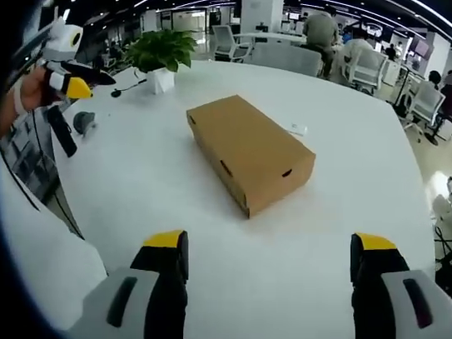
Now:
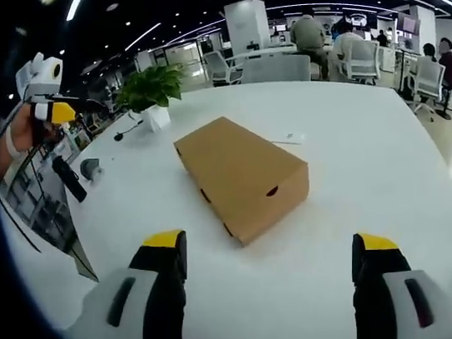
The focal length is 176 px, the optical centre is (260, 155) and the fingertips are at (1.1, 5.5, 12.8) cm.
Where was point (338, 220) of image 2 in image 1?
[333, 211]
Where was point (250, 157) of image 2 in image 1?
[264, 138]
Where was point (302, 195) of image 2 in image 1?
[303, 181]
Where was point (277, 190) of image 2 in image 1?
[290, 172]
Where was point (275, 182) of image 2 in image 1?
[289, 166]
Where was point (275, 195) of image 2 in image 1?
[288, 176]
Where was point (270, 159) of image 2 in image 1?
[283, 144]
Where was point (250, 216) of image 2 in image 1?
[263, 191]
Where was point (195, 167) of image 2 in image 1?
[209, 139]
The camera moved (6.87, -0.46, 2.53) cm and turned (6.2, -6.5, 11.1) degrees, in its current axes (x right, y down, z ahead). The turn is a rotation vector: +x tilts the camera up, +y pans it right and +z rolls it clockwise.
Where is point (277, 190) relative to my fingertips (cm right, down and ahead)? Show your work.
Same point in image 1: (290, 172)
Lens distortion: small
With the camera's turn undone = (290, 172) rotated by (-6.2, 6.5, -11.1) degrees = (316, 184)
Parallax in x = 316 - 277 = 39 px
Pixels from centre = 316 - 260 = 56 px
Depth = (focal length * move right - pixels from centre * move ahead) / parallax = (176 * 6.87 - 56 * 2.53) / 39 = (1209.12 - 141.68) / 39 = 1067.44 / 39 = 27.4 cm
Right of the camera ~ 2.8 cm
Down from the camera ~ 5.4 cm
Offset = (right, down, depth) - fingertips = (2.8, 5.4, 27.4) - (1.1, 5.5, 12.8) = (1.7, -0.1, 14.6) cm
If I closed now, would that point be between the fingertips? no
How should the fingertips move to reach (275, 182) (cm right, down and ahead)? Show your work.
Same point in image 1: (289, 166)
Lens distortion: small
With the camera's turn undone = (289, 166) rotated by (-6.2, 6.5, -11.1) degrees = (314, 178)
Parallax in x = 314 - 275 = 39 px
Pixels from centre = 314 - 260 = 54 px
Depth = (focal length * move right - pixels from centre * move ahead) / parallax = (176 * 6.87 - 54 * 2.53) / 39 = (1209.12 - 136.62) / 39 = 1072.5 / 39 = 27.5 cm
Right of the camera ~ 2.5 cm
Down from the camera ~ 4.2 cm
Offset = (right, down, depth) - fingertips = (2.5, 4.2, 27.5) - (1.1, 5.5, 12.8) = (1.4, -1.3, 14.7) cm
If I closed now, would that point be between the fingertips? no
